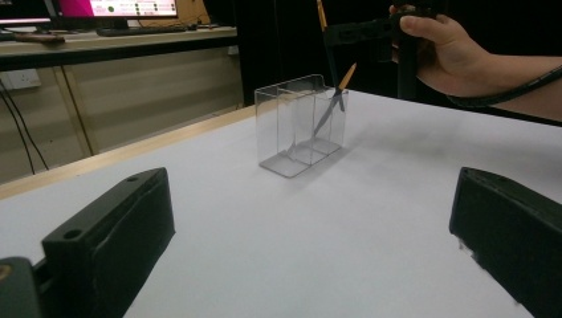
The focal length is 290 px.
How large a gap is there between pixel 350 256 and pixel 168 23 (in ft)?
6.863

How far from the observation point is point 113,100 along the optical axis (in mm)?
1408

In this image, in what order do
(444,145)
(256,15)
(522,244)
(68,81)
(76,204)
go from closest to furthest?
1. (522,244)
2. (76,204)
3. (444,145)
4. (68,81)
5. (256,15)

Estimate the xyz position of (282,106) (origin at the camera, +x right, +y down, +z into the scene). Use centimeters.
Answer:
(0.2, -5.9, 32.4)

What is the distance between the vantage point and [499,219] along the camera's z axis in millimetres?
79

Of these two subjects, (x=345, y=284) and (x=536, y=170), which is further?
(x=536, y=170)

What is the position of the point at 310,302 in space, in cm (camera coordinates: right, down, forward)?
(2.1, 10.3, 20.6)

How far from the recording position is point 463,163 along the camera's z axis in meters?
0.386

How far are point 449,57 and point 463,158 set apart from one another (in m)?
0.144

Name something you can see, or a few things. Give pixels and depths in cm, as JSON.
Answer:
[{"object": "thin pencil-like stick", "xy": [334, 100], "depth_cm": 37.1}]

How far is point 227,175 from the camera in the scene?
36.4cm

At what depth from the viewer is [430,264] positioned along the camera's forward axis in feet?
0.776

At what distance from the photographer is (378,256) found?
24.4cm

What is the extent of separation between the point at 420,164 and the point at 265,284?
272 mm

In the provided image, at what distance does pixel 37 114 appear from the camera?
45.75 inches

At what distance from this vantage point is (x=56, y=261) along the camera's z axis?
0.054 m

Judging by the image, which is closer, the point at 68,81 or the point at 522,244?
the point at 522,244

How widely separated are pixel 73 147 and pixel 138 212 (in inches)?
60.97
